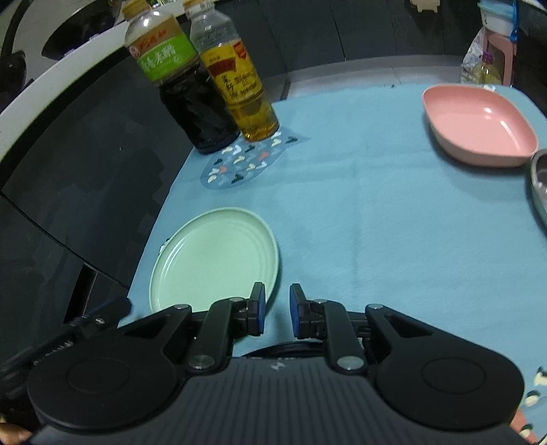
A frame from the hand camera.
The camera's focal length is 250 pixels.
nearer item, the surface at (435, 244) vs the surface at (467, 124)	surface at (435, 244)
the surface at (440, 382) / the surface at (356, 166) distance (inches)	9.5
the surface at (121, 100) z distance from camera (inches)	14.9
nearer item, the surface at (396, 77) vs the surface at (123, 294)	surface at (123, 294)
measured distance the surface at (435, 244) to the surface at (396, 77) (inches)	59.1
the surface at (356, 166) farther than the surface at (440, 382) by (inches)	8.4
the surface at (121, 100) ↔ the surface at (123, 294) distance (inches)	14.3
